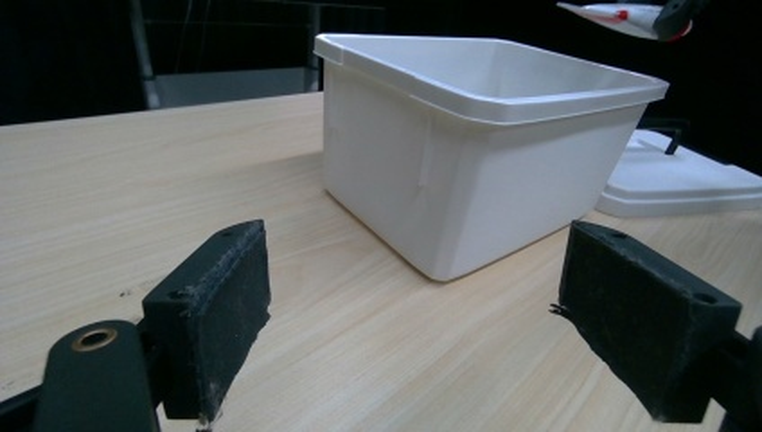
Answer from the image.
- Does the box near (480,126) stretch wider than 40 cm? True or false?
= false
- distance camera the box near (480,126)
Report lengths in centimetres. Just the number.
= 20.6
